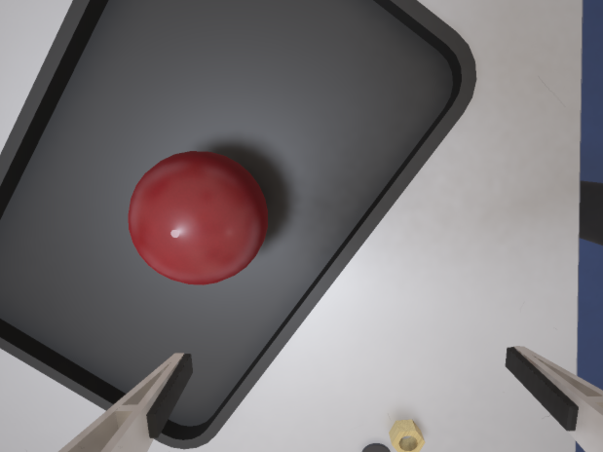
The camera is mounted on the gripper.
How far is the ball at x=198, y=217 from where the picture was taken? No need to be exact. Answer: The estimated depth of the ball at x=198, y=217 from the camera is 14 centimeters.
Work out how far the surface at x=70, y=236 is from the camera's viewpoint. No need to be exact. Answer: The surface at x=70, y=236 lies at roughly 22 centimeters from the camera.
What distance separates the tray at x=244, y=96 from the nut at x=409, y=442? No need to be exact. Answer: The estimated distance from the nut at x=409, y=442 to the tray at x=244, y=96 is 25 centimeters.
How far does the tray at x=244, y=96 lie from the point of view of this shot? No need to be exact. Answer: Measured from the camera, the tray at x=244, y=96 is 19 centimeters away.
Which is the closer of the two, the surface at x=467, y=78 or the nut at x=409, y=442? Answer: Between the surface at x=467, y=78 and the nut at x=409, y=442, the one closer to the camera is the surface at x=467, y=78.
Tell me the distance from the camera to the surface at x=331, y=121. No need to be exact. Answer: Along the camera's viewing axis, the surface at x=331, y=121 is 19 centimeters out.
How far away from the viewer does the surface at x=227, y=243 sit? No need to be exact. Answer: The camera depth at the surface at x=227, y=243 is 15 centimeters.
